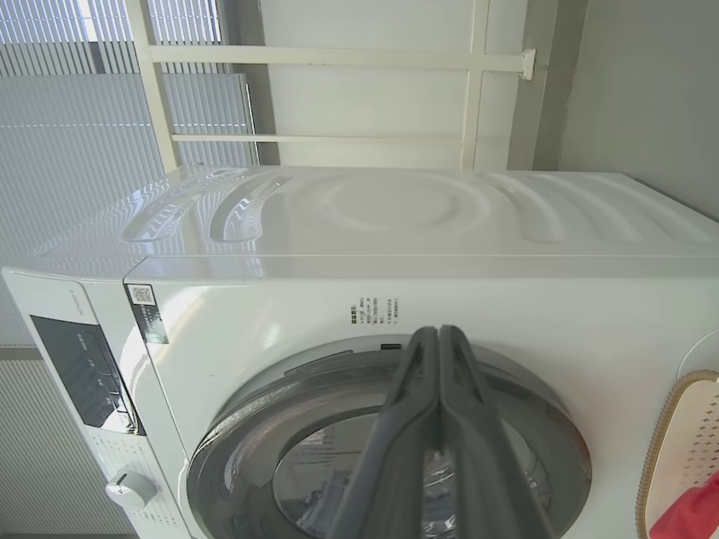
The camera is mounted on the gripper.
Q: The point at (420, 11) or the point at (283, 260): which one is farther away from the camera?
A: point at (420, 11)
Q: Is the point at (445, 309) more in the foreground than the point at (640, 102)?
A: Yep
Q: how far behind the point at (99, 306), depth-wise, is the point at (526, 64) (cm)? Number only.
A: 55.2
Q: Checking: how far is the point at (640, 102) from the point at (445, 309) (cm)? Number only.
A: 61.1
